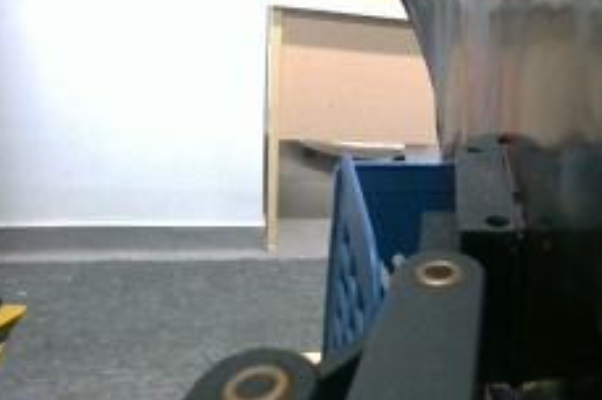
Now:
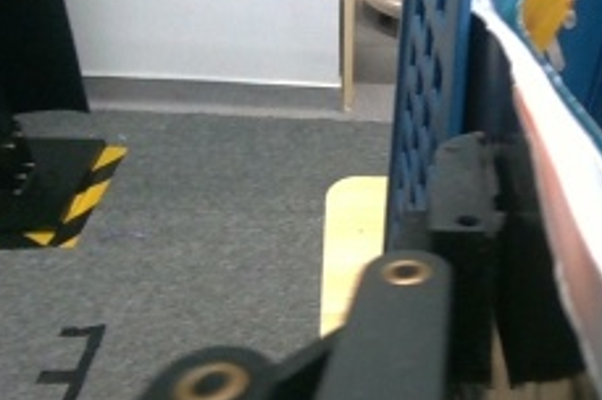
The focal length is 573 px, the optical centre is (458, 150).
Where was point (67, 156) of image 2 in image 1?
out of view
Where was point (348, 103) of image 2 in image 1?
[272, 241]
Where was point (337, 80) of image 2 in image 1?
[261, 218]
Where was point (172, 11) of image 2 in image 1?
[87, 159]
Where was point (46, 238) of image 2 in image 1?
out of view
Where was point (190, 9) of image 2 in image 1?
[107, 155]
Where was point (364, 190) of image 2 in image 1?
hidden
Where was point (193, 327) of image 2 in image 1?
out of view
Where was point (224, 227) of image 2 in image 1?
[135, 389]
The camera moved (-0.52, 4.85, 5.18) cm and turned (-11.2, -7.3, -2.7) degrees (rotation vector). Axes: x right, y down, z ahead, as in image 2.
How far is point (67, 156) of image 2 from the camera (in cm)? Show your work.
Match in image 1: out of view, so can't triangulate
Depth by eye ≈ 134.1 cm
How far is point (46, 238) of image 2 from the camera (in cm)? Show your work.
Match in image 1: out of view, so can't triangulate
Depth by eye ≈ 114.7 cm
